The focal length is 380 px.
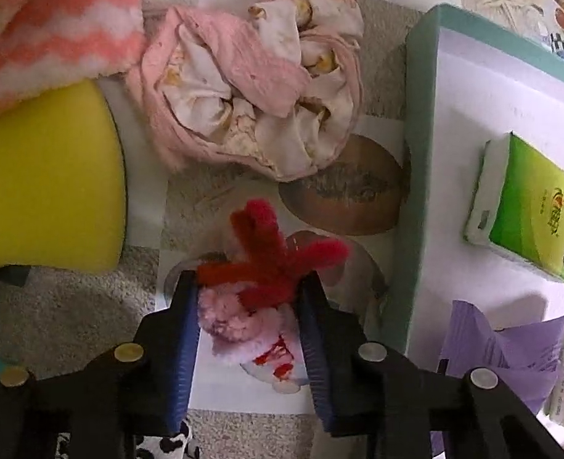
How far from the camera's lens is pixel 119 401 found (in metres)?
0.065

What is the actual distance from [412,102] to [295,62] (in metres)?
0.056

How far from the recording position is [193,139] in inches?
4.55

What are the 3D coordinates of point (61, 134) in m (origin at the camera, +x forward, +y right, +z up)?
(0.096, -0.065, 0.027)

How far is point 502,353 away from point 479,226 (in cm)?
5.3

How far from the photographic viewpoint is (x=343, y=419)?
0.070 m

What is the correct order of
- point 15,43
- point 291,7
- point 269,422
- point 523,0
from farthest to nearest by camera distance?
1. point 523,0
2. point 269,422
3. point 291,7
4. point 15,43

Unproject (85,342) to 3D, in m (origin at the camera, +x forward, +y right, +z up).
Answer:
(0.125, -0.073, -0.045)

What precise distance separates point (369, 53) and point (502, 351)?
0.436 feet

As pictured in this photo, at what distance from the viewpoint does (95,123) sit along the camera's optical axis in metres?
0.101

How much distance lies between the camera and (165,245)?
5.18 inches

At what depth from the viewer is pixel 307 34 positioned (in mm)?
118

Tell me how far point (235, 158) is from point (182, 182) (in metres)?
0.027

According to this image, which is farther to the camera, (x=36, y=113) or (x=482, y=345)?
(x=482, y=345)

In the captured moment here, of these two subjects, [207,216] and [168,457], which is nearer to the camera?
[168,457]

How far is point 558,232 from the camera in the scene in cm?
13.5

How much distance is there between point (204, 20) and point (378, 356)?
0.357ft

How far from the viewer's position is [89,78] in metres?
0.100

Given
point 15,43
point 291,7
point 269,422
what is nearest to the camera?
point 15,43

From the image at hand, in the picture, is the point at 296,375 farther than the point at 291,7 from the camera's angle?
Yes

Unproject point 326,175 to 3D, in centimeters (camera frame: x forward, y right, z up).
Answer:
(14.3, 1.7, 2.0)

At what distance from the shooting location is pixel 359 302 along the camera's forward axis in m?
0.145

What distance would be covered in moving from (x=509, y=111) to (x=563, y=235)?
0.219ft
